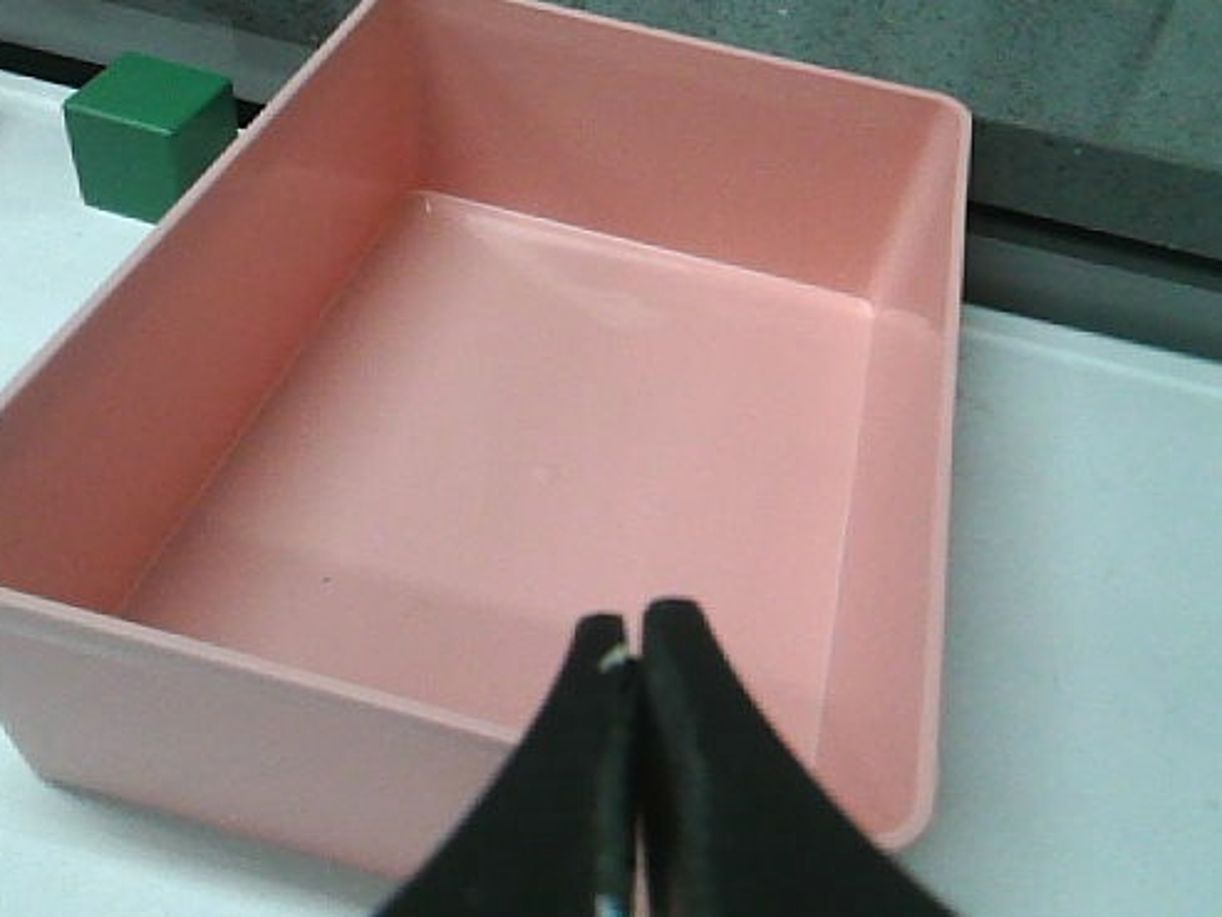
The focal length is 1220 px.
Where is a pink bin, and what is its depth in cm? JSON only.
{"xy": [551, 320], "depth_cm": 50.3}
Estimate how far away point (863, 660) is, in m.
0.352
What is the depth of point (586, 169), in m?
0.531
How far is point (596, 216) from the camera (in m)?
0.546
